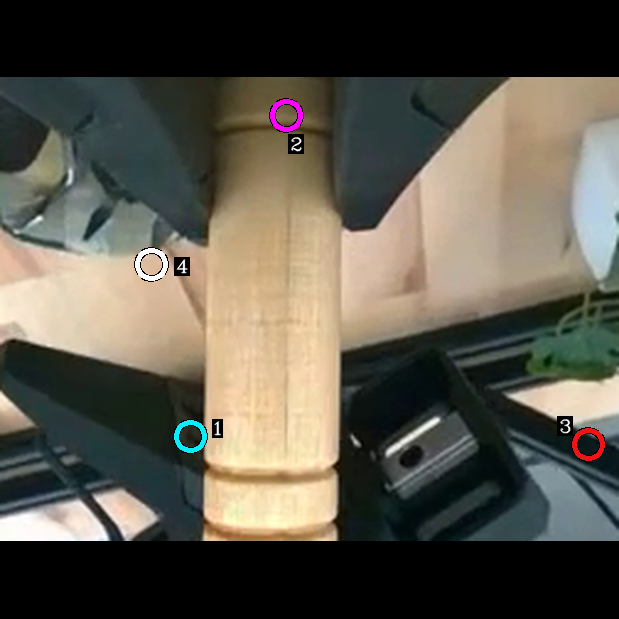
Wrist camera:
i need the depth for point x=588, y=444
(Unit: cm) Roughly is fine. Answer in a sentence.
Point x=588, y=444 sits about 46 cm away.
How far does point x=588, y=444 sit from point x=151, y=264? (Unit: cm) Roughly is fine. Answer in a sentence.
That's roughly 27 cm.
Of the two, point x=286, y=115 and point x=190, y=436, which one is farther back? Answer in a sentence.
Point x=190, y=436 sits farther back.
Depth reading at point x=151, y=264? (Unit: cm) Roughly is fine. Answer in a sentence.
Point x=151, y=264 sits about 44 cm away.
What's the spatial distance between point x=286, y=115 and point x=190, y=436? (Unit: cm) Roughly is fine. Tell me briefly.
Roughly 9 cm in a straight line.
